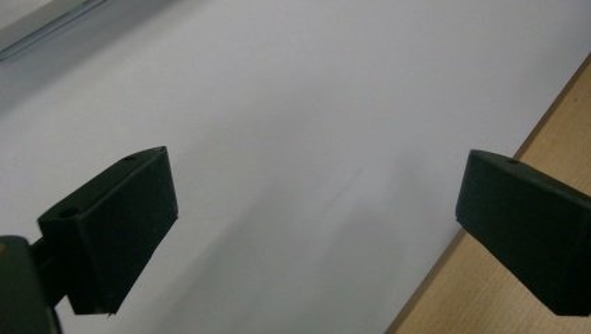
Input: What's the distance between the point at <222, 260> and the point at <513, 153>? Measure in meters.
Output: roughly 0.136 meters
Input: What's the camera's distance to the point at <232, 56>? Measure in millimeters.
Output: roughly 172 millimeters
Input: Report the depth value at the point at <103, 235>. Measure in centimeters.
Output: roughly 6.3 centimeters
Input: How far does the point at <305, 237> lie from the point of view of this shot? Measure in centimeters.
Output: roughly 12.3 centimeters
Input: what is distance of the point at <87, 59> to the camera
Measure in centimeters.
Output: roughly 17.8 centimeters
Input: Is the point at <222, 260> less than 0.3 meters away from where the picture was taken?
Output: yep
